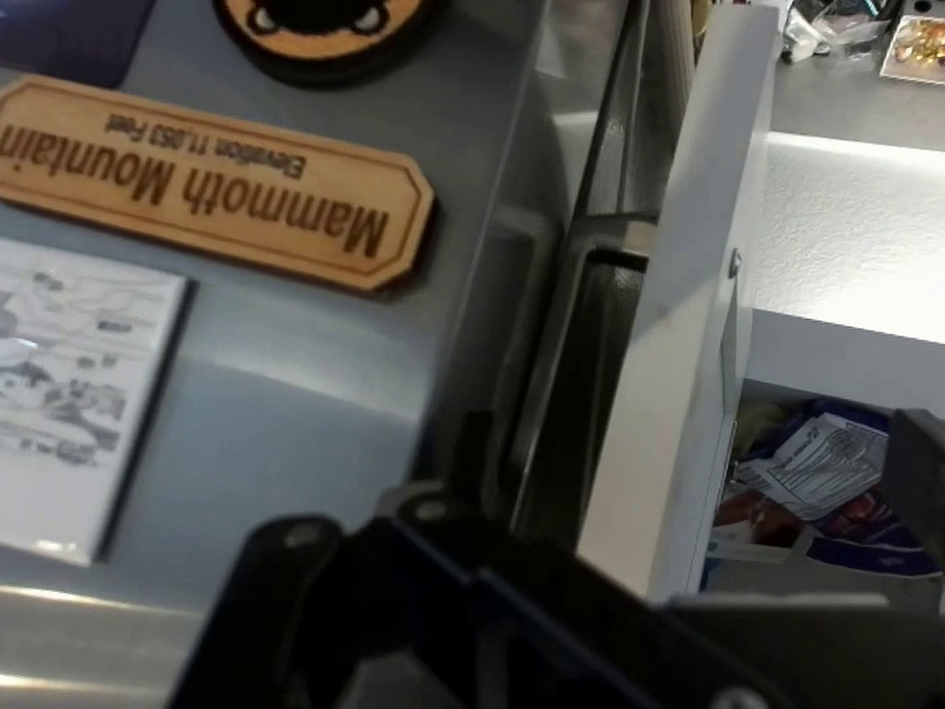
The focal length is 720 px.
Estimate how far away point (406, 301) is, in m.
0.158
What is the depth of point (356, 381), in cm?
15.5
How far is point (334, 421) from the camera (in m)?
0.153
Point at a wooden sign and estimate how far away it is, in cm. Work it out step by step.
Location: (295, 203)
Edges: (185, 246), (213, 115)
Size in pixels = sqrt((213 - 185)^2 + (246 - 115)^2) = 134 px
Actual size ≈ 3.1 cm
Distance from the camera = focal length * actual size / size in pixels = 720 * 3.1 / 134 = 16.7 cm
